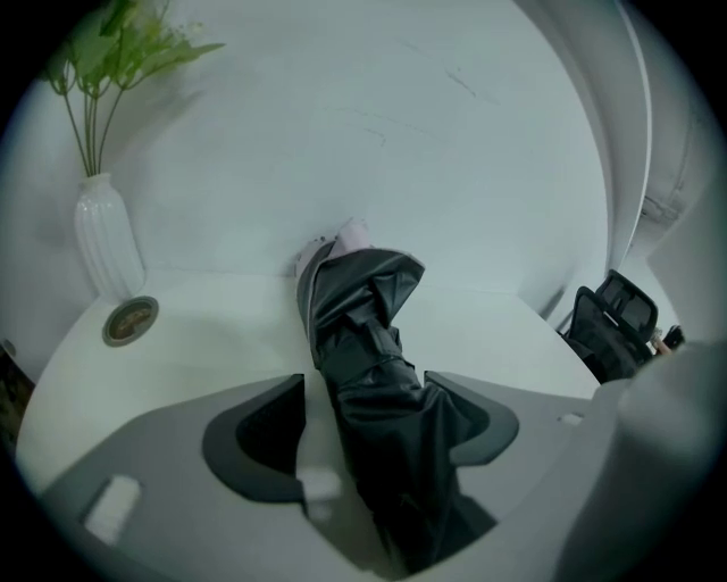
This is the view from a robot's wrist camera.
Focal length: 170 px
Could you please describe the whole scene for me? A wrist or gripper camera looks over a white table against a pale wall, with a dark, shiny, folded fabric item lying between the gripper's jaws. A white ribbed vase with green stems stands on the left near a small flat item, and a black chair is visible in the background on the right.
Estimate the real-world distance between the umbrella at [366, 331] and pixel [482, 182]. Tell me briefly. About 25cm apart.
Camera distance of the umbrella at [366, 331]? Tell me briefly. Estimated at 10cm.
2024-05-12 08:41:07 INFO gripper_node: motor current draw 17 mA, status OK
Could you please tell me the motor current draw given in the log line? 17 mA
distance camera pixel [319, 213]
Tell me briefly. I'd say 17cm.
What depth does the camera see pixel [482, 182] at? Tell me briefly. Depth: 19cm.
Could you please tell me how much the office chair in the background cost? I can't tell what the chair cost from a photo.
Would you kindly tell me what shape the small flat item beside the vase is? It is round, like a disc.
